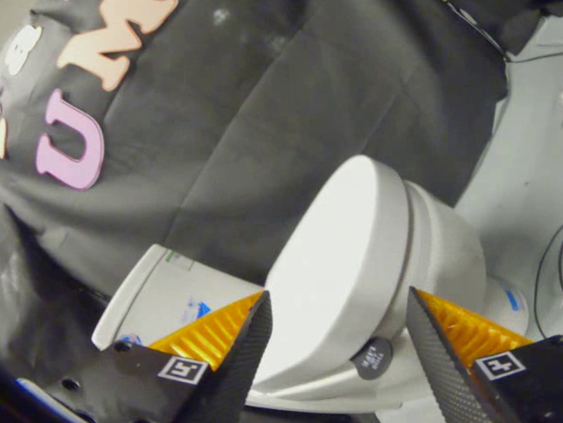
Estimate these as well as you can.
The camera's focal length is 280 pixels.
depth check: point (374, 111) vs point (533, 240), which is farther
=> point (374, 111)
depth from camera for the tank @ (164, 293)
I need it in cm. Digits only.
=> 53.4
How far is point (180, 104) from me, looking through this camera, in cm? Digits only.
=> 69.8
